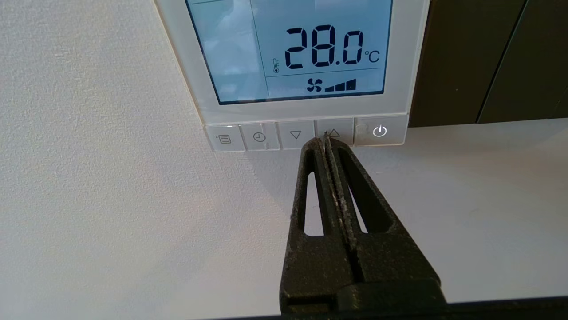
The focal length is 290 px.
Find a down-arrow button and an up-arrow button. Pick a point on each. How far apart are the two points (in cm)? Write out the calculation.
Down-arrow button: pixel (294, 134), depth ≈ 11.9 cm
Up-arrow button: pixel (339, 131), depth ≈ 11.7 cm
Offset in the image plane ≈ 1.8 cm
Depth offset = 11.9 - 11.7 = 0.2 cm
Total distance = √(offset in the image plane² + depth offset²) = √(1.8² + 0.2²) = 1.8 cm
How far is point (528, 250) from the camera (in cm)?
19.0
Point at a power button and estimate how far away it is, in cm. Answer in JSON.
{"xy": [379, 131], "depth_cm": 11.4}
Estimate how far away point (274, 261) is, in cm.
21.6
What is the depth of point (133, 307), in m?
0.294
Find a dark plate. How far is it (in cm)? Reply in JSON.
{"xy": [488, 62], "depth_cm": 9.8}
